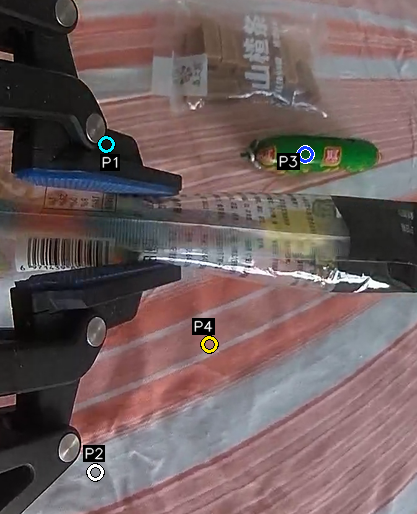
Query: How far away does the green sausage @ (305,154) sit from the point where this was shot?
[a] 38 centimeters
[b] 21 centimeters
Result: b
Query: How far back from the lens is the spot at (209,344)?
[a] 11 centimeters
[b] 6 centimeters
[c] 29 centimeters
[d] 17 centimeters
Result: d
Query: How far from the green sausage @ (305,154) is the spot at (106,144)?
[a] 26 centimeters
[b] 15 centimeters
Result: b
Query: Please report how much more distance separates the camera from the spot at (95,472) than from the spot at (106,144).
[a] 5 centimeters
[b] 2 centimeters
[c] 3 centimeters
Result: a
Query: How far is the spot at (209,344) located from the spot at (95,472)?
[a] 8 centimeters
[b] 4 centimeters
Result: a
